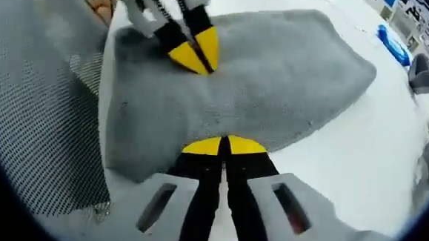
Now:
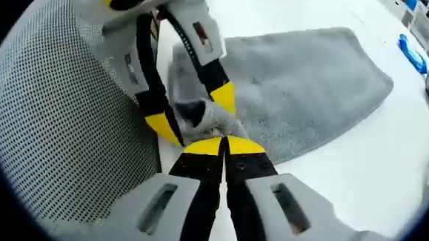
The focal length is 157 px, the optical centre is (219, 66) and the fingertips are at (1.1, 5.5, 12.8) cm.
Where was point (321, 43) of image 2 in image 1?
[294, 26]
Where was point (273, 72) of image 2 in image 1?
[245, 52]
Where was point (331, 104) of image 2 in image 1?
[311, 90]
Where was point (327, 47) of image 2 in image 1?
[301, 31]
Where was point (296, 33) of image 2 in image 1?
[267, 14]
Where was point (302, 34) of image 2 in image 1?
[273, 15]
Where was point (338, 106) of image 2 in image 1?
[318, 93]
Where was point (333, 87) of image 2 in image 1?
[310, 72]
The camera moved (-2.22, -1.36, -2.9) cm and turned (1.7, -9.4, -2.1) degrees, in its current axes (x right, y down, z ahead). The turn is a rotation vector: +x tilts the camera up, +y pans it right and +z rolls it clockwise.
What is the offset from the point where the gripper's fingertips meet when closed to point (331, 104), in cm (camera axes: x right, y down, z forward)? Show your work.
In image 1: (311, 90)
Lens distortion: too large to triangulate
Depth by eye ≈ 17.2 cm
Right of the camera ≈ 15.5 cm
Down from the camera ≈ 5.2 cm
Offset = (right, down, depth) − fingertips = (15.5, 5.2, 17.2) − (1.1, 5.5, 12.8) = (14.4, -0.3, 4.4) cm
Is that point where the fingertips would close? no
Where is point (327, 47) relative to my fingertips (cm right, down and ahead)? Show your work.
In image 1: (301, 31)
Lens distortion: too large to triangulate
Depth by eye ≈ 24.5 cm
Right of the camera ≈ 20.6 cm
Down from the camera ≈ -3.8 cm
Offset = (right, down, depth) − fingertips = (20.6, -3.8, 24.5) − (1.1, 5.5, 12.8) = (19.5, -9.3, 11.7) cm
Is that point where the fingertips would close? no
